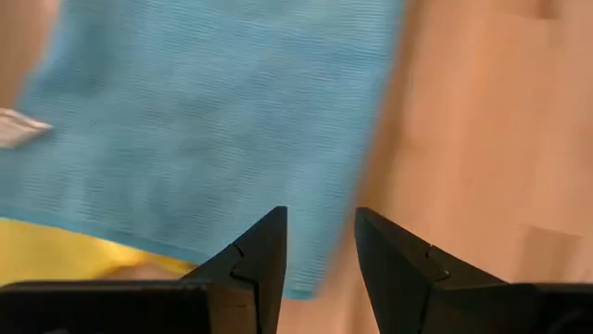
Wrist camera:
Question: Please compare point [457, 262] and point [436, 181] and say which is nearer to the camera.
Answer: Point [457, 262].

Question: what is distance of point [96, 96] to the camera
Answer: 0.184 meters.

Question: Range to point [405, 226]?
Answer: 0.178 meters.

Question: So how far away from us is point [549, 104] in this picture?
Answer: 0.179 meters.

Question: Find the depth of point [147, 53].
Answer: 0.184 meters.

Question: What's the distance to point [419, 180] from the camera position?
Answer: 0.179 meters.

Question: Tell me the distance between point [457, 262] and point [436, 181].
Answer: 0.123 meters.

